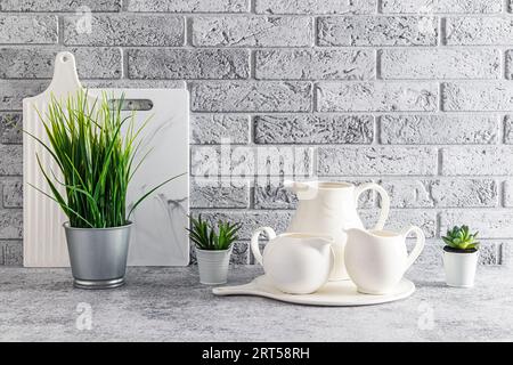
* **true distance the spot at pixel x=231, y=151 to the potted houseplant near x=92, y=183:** 1.0 feet
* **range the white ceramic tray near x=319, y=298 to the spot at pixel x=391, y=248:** 0.4 feet
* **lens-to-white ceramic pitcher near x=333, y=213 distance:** 6.1 feet
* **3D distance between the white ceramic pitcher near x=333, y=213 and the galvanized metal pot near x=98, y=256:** 1.3 feet
